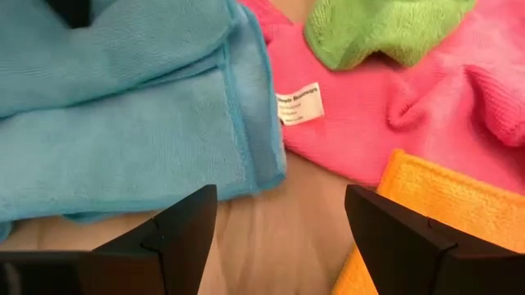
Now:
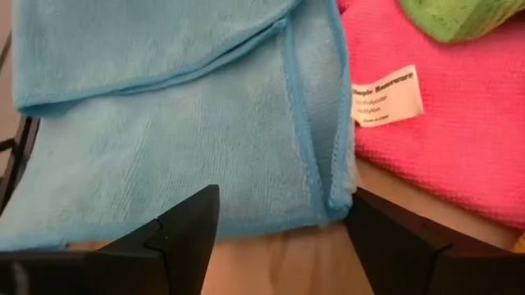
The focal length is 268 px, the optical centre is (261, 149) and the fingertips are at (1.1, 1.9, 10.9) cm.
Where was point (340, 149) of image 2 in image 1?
[272, 139]
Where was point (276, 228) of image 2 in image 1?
[220, 198]
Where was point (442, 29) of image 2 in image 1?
[332, 61]
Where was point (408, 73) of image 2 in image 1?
[314, 88]
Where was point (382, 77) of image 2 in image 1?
[297, 90]
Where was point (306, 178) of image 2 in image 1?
[241, 161]
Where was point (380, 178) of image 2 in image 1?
[293, 160]
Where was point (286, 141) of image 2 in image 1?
[227, 134]
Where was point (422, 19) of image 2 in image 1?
[320, 53]
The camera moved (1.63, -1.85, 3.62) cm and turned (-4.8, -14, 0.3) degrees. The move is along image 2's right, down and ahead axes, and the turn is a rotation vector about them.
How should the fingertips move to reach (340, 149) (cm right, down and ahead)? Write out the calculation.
Match in image 1: (272, 139)
Lens distortion: small
Without the rotation = (272, 139) rotated by (4.8, 14, -0.3) degrees = (340, 115)
Parallax in y = 115 - 149 = -34 px
Pixels from centre = 115 - 149 = -34 px
Depth = (focal length · move down - pixels from centre · move ahead) / parallax = (268 · (-1.85) - (-34) · 3.62) / (-34) = (-495.8 - (-123.08)) / (-34) = -372.72 / (-34) = 11.0 cm
Right of the camera = (x - centre x) · depth / focal length = (340 - 261) · 11.0 / 268 = 3.2 cm
Down from the camera = (y - centre y) · depth / focal length = (149 - 149) · 11.0 / 268 = 0.0 cm
Offset = (right, down, depth) - fingertips = (3.2, 0.0, 11.0) - (1.1, 1.9, 10.9) = (2.1, -1.9, 0.1) cm
Would closing now pinch that exact spot? maybe
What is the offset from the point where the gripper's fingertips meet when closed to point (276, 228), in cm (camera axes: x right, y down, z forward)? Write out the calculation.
Match in image 1: (220, 198)
Lens distortion: small
Without the rotation = (220, 198) rotated by (4.8, 14, -0.3) degrees = (286, 175)
Parallax in y = 175 - 228 = -53 px
Pixels from centre = 175 - 149 = 26 px
Depth = (focal length · move down - pixels from centre · move ahead) / parallax = (268 · (-1.85) - 26 · 3.62) / (-53) = (-495.8 - 94.12) / (-53) = -589.92 / (-53) = 11.1 cm
Right of the camera = (x - centre x) · depth / focal length = (276 - 261) · 11.1 / 268 = 0.6 cm
Down from the camera = (y - centre y) · depth / focal length = (228 - 149) · 11.1 / 268 = 3.3 cm
Offset = (right, down, depth) - fingertips = (0.6, 3.3, 11.1) - (1.1, 1.9, 10.9) = (-0.5, 1.4, 0.2) cm
Would closing now pinch that exact spot? maybe
